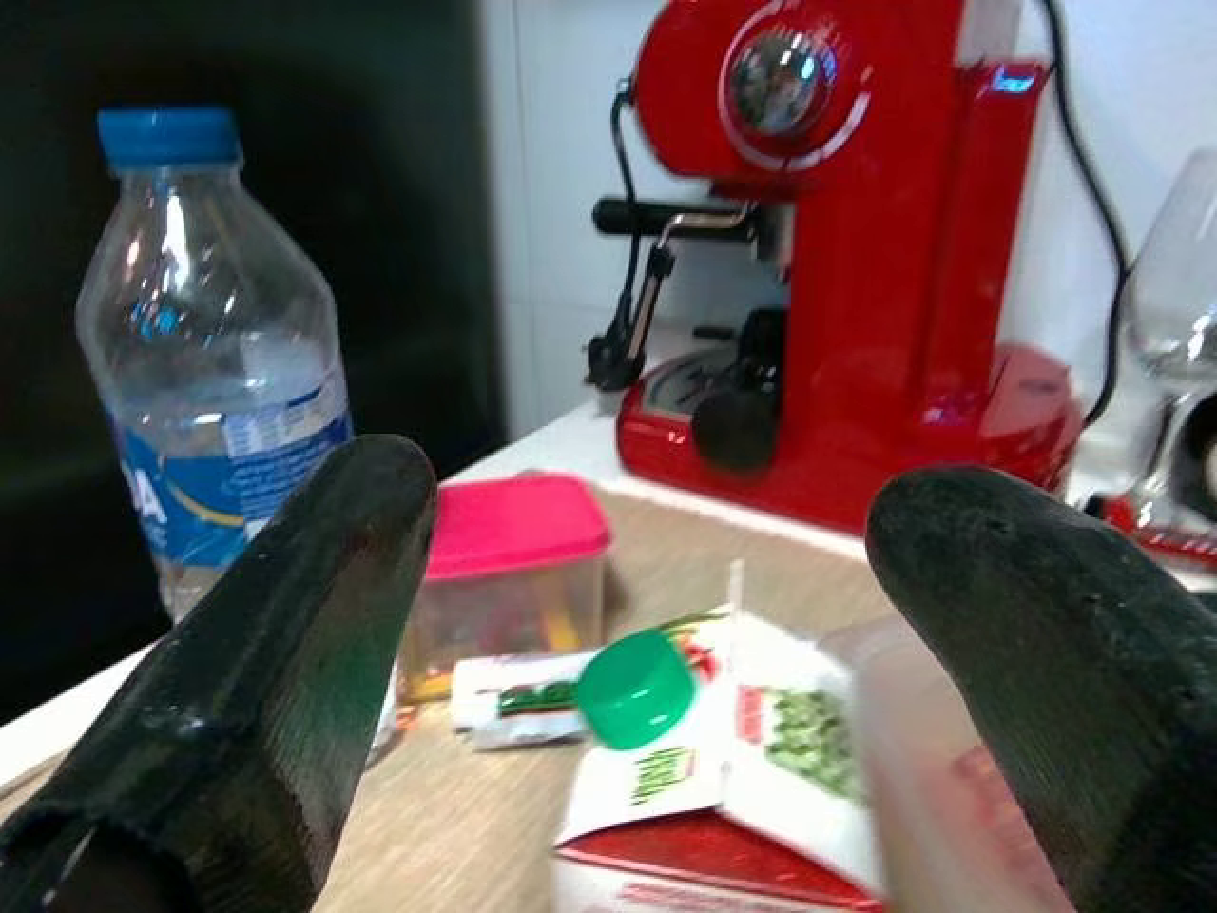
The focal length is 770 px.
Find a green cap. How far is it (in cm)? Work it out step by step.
Pixel: (636, 689)
Endpoints: (586, 718), (686, 662)
Span in pixels = √((686 - 586)² + (718 - 662)²) = 115 px
Physical span ≈ 2.7 cm
Depth = focal length × physical span / span in pixels = 770 × 2.7 / 115 = 18.1 cm
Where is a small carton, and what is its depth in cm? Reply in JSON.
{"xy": [736, 813], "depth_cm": 16.0}
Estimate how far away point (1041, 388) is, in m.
0.427
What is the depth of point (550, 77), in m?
0.618
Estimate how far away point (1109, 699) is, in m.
0.063
